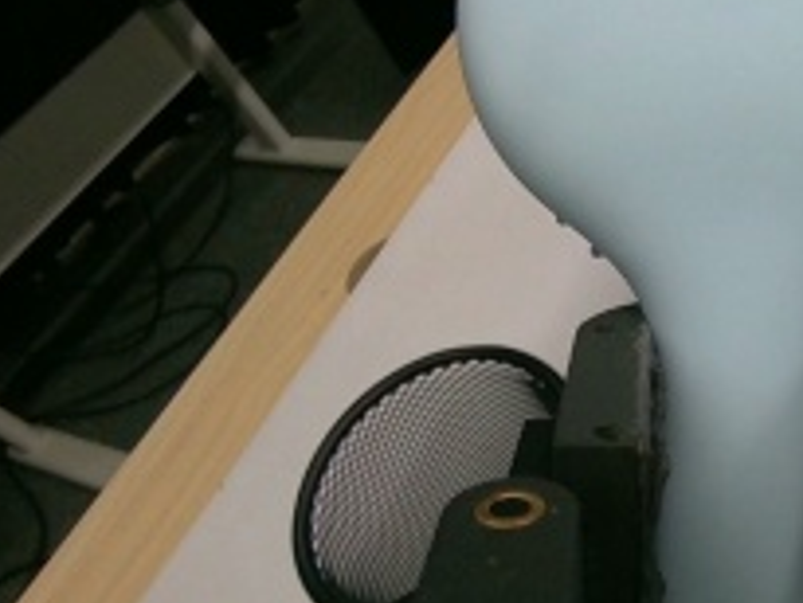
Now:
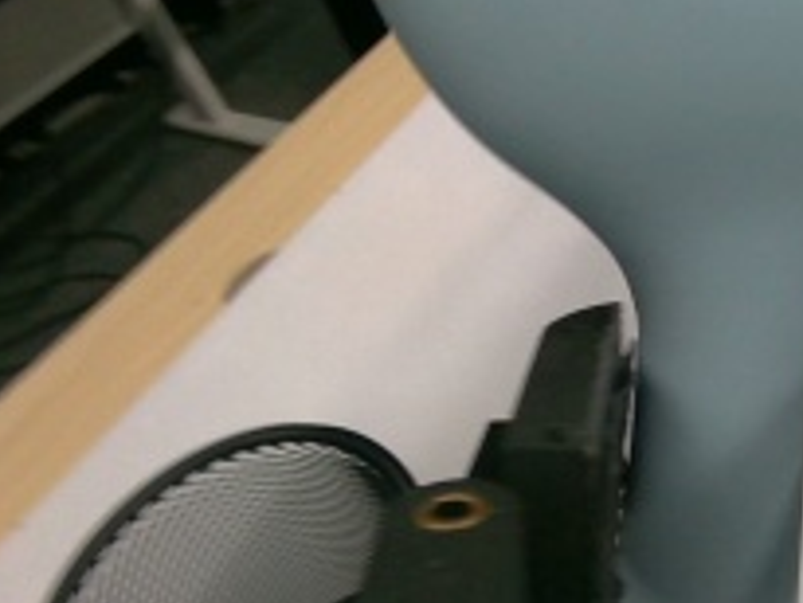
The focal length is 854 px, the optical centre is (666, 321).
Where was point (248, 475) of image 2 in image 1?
[429, 395]
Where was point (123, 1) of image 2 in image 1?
[184, 48]
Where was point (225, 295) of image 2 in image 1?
[348, 283]
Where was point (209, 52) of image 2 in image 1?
[264, 85]
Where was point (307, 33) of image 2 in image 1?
[352, 53]
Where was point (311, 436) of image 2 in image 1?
[474, 355]
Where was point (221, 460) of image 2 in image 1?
[404, 382]
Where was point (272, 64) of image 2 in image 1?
[323, 88]
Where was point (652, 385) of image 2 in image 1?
on the gripper
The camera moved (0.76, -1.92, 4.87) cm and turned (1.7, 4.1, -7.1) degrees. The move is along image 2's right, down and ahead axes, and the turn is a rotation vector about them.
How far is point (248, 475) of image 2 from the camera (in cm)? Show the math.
Same point in image 1: (429, 395)
Lens distortion: small
Corrected for the turn = (429, 395) rotated by (-1.7, -4.1, 7.1) degrees = (352, 388)
Parallax in x = 352 − 248 = 104 px
Pixels from centre = 352 − 666 = -314 px
Depth = (focal length × move right − pixels from centre × move ahead) ÷ parallax = (854 × 0.76 − (-314) × 4.87) ÷ 104 = (649.04 − (-1529.18)) ÷ 104 = 2178.22 ÷ 104 = 20.9 cm
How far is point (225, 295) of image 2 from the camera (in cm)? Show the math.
Same point in image 1: (348, 283)
Lens distortion: small
Corrected for the turn = (348, 283) rotated by (-1.7, -4.1, 7.1) degrees = (283, 264)
Parallax in x = 283 − 225 = 58 px
Pixels from centre = 283 − 666 = -383 px
Depth = (focal length × move right − pixels from centre × move ahead) ÷ parallax = (854 × 0.76 − (-383) × 4.87) ÷ 58 = (649.04 − (-1865.21)) ÷ 58 = 2514.25 ÷ 58 = 43.3 cm
